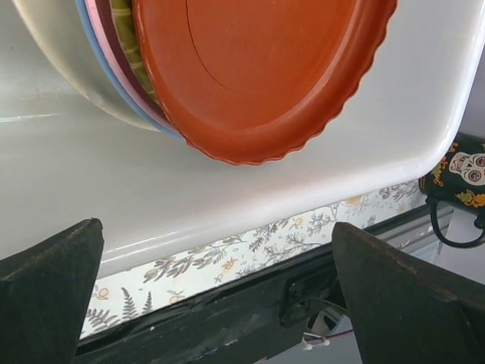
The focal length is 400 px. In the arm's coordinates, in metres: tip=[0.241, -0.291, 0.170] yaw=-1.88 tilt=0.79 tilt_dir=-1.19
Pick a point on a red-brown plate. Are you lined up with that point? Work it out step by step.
Red-brown plate: pixel (262, 30)
Going straight down, the gripper lands at: (133, 175)
Gap right in the picture ~ 0.071 m
Gap up in the picture ~ 0.067 m
Picture right, in the arm's axes = (cos(yaw), sin(yaw)) = (cos(-1.88), sin(-1.88)) = (-0.304, -0.953)
Picture up, in the arm's axes = (-sin(yaw), cos(yaw)) = (0.953, -0.304)
Move = gap right * picture right + gap up * picture up = 0.071 * (-0.304, -0.953) + 0.067 * (0.953, -0.304) = (0.042, -0.088) m
Target = tip + move = (0.241, -0.291) + (0.042, -0.088) = (0.283, -0.379) m
Distance to move = sqrt(0.042**2 + (-0.088)**2) = 0.098 m
Lined up (within 0.02 m)? 0.098 >= 0.02, so no
